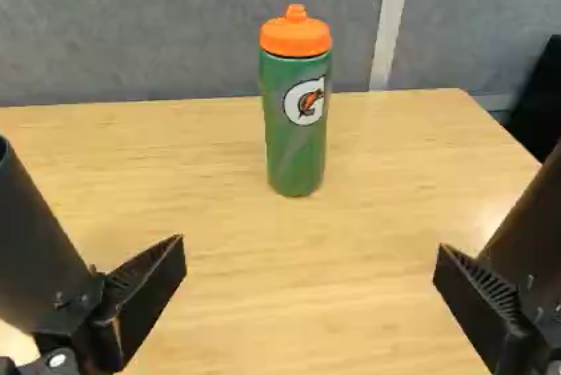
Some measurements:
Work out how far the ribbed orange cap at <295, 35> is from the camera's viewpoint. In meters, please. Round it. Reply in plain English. The ribbed orange cap at <295, 35> is at a depth of 0.29 m.
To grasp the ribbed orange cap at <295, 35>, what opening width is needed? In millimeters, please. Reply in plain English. Edge to edge, the ribbed orange cap at <295, 35> spans 63 mm.
